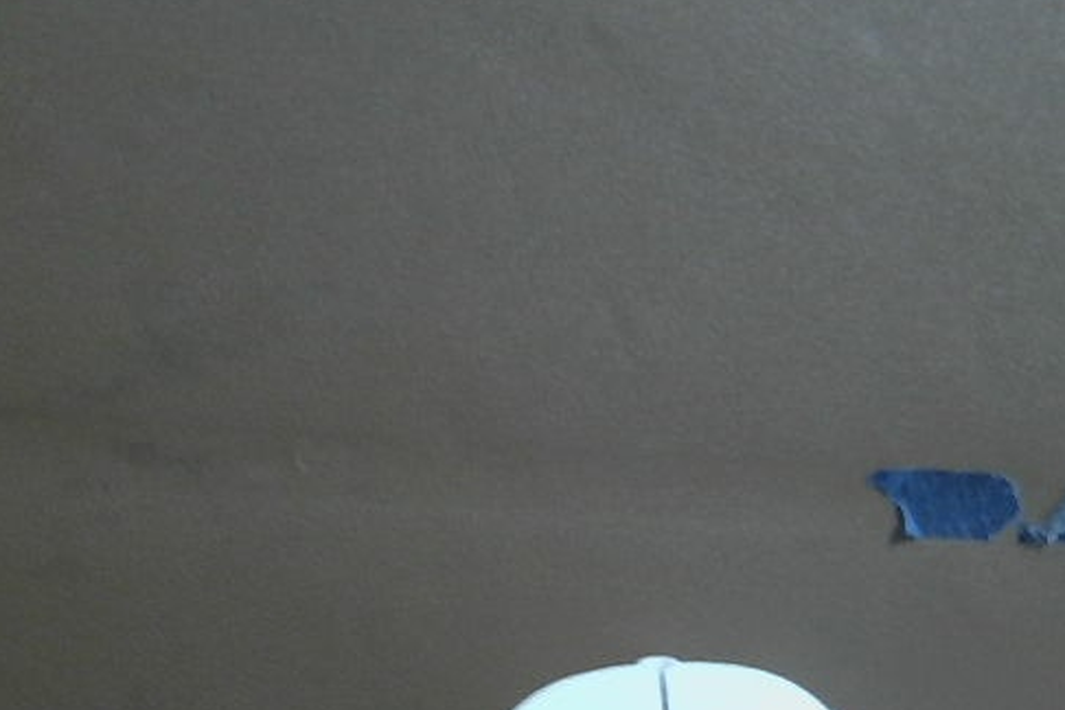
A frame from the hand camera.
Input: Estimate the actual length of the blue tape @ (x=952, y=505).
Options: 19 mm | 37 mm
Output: 19 mm
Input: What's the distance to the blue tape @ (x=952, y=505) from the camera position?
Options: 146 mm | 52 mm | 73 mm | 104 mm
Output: 146 mm
